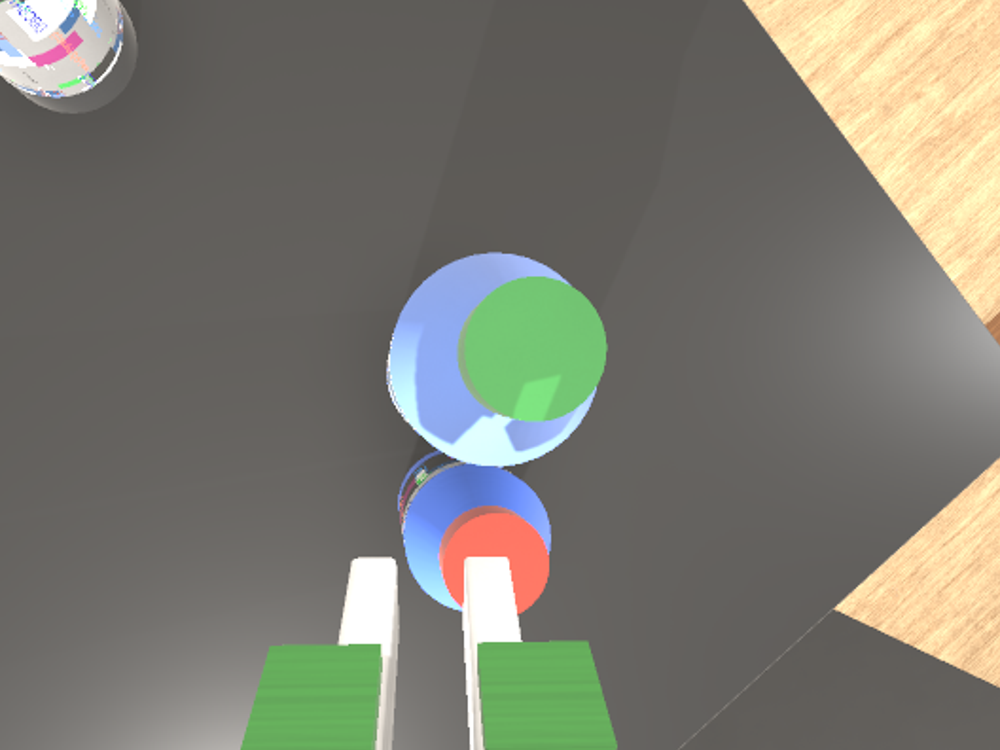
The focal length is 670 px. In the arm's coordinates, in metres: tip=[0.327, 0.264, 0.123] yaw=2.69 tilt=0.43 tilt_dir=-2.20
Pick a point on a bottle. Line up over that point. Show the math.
Bottle: pixel (472, 527)
Going straight down, the gripper lands at: (418, 544)
Offset right in the picture ≈ 0.014 m
Offset up in the picture ≈ 0.010 m
Picture right, in the arm's axes = (cos(yaw), sin(yaw)) = (cos(2.69), sin(2.69)) = (-0.900, 0.436)
Picture up, in the arm's axes = (-sin(yaw), cos(yaw)) = (-0.436, -0.900)
Move = offset right × picture right + offset up × picture up = 0.014 × (-0.900, 0.436) + 0.010 × (-0.436, -0.900) = (-0.017, -0.003) m
Target = tip + move = (0.327, 0.264) + (-0.017, -0.003) = (0.310, 0.261) m
Distance to move = √((-0.017)² + (-0.003)²) = 0.017 m
Already lined up (within 0.02 m)? 0.017 < 0.02, so yes
